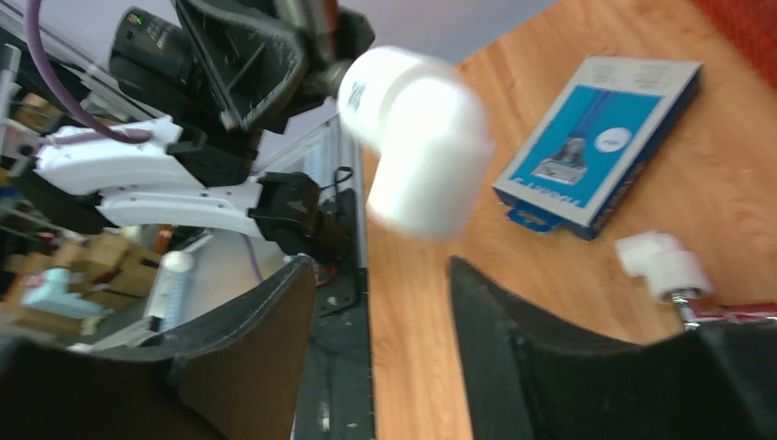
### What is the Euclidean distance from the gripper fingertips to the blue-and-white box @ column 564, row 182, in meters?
Measured from the fingertips, the blue-and-white box @ column 564, row 182 is 0.302 m away.

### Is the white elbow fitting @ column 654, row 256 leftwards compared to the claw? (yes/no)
no

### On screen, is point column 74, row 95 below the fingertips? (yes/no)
No.

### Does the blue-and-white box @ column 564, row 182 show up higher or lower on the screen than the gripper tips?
In the 2D image, the blue-and-white box @ column 564, row 182 appears higher than the gripper tips.

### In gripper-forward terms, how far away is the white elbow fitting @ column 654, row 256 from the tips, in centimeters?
Along the gripper's pointing direction, the white elbow fitting @ column 654, row 256 lies ahead of the fingertips by 9.1 cm.

